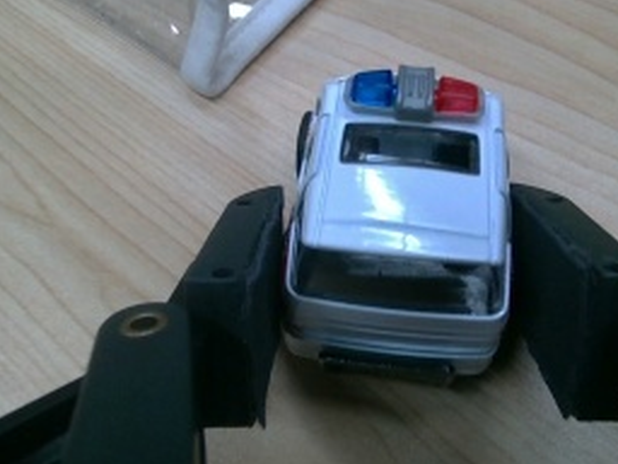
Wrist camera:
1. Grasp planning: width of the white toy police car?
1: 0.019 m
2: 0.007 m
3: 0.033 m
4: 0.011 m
3
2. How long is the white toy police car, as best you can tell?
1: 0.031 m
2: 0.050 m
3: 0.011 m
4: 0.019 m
2
